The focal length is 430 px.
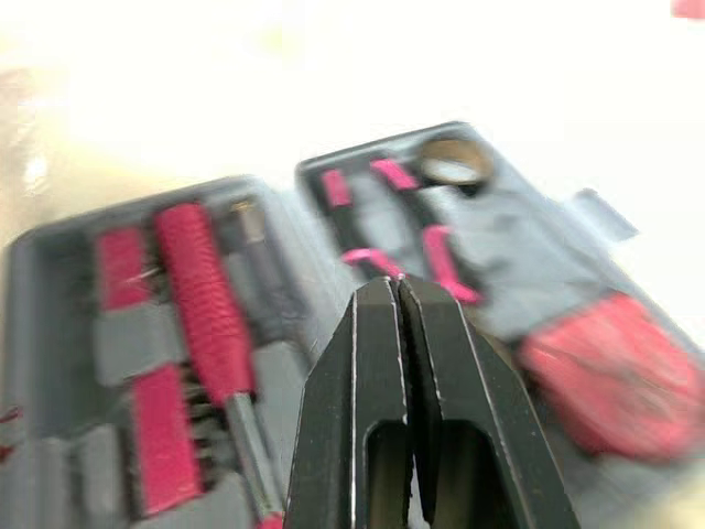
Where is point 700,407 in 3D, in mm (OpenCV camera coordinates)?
(121, 50, 147)

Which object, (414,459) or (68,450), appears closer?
(414,459)

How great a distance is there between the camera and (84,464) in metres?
0.14

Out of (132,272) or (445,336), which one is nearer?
(445,336)

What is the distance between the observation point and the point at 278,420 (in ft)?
0.49

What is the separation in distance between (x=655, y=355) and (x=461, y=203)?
10.5 centimetres

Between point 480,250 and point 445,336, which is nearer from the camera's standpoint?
point 445,336

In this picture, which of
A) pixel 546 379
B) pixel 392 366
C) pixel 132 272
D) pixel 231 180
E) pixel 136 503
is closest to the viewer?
pixel 392 366

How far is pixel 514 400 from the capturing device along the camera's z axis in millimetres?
60

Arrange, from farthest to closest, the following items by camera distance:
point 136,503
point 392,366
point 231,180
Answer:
point 231,180, point 136,503, point 392,366

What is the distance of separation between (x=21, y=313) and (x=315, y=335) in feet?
0.39

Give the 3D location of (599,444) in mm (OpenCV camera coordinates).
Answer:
(84, 62, 143)

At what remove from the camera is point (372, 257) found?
186 millimetres

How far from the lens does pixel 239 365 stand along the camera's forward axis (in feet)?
0.51

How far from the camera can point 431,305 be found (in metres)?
0.07

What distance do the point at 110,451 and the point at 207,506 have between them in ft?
0.13

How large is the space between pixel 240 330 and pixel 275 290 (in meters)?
0.02

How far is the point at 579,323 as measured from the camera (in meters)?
0.17

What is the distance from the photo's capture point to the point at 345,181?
8.54 inches

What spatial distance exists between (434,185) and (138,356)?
15.5 cm

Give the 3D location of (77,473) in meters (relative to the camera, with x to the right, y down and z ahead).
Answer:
(-0.089, 0.068, 0.137)

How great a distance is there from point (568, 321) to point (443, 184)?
9.0 cm

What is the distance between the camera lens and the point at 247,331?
171 millimetres
